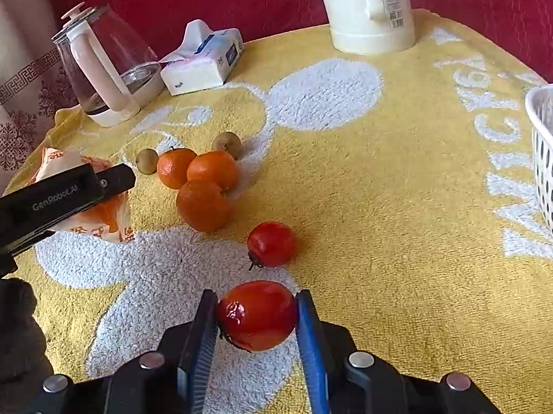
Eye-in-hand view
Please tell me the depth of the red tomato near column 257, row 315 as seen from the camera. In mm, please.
~112 mm.

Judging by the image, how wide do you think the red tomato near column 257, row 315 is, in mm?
~30 mm.

